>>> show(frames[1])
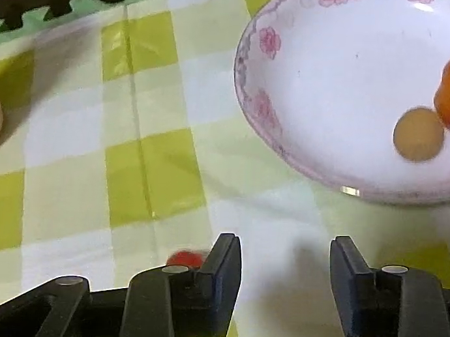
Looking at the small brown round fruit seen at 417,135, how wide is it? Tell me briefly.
Best guess: 1.1 in.
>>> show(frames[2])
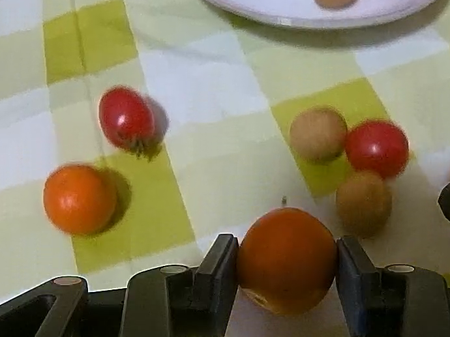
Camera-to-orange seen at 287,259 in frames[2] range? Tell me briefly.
Somewhere near 5.4 in.
